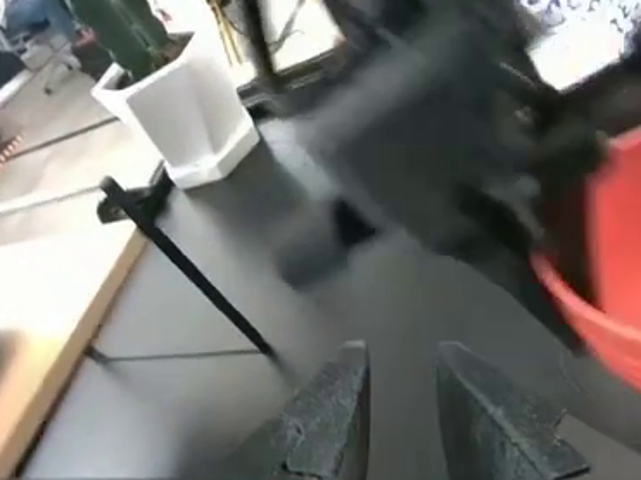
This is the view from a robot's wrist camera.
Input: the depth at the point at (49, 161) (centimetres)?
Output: 400.7 centimetres.
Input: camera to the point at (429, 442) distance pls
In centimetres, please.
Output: 32.8 centimetres.
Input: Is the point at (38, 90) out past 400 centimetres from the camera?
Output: Yes.
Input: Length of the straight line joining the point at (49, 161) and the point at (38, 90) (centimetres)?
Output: 194.3 centimetres.
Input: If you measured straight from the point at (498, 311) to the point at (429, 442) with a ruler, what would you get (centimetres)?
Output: 10.0 centimetres.
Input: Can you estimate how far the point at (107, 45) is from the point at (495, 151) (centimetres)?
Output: 55.7 centimetres.
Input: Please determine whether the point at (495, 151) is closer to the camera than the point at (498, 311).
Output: Yes.
